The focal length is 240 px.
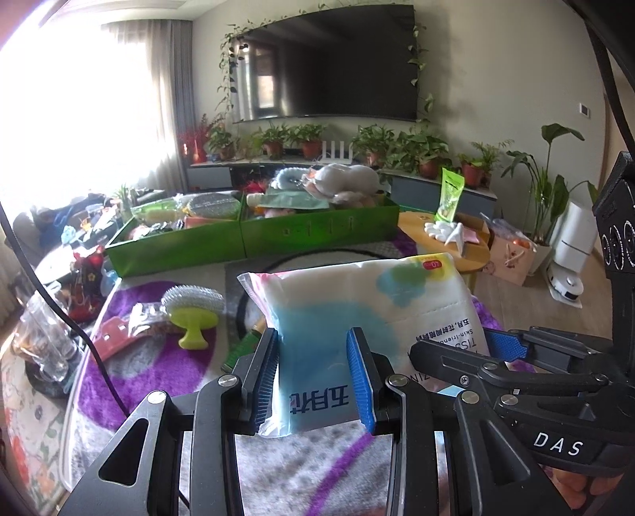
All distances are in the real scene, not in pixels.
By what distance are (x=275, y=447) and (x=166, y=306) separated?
18.2cm

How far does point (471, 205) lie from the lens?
1205 millimetres

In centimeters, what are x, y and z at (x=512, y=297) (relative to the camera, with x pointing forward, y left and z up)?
(102.4, -108.6, -14.3)

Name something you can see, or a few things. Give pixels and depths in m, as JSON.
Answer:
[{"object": "yellow-green brush", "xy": [194, 310], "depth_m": 0.232}, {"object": "soft tissue pack", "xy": [356, 313], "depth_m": 0.130}, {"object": "red clip", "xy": [115, 337], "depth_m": 0.229}]

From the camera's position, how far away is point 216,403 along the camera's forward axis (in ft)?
0.209

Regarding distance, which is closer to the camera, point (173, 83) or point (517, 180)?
point (517, 180)

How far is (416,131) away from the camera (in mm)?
1331

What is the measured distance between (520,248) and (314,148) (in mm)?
1493

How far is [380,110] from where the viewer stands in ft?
4.395

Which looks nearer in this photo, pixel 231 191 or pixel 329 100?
pixel 231 191

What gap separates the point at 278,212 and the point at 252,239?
0.062 m

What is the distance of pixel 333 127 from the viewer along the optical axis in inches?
62.03

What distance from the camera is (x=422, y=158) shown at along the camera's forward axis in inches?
47.55

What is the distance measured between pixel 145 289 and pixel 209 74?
2.577 m

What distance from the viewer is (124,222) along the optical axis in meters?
0.846

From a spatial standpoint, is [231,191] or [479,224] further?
[479,224]

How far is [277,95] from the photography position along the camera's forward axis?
158.9 cm

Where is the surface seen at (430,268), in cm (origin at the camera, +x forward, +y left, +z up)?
(14.8, -7.5, 0.2)
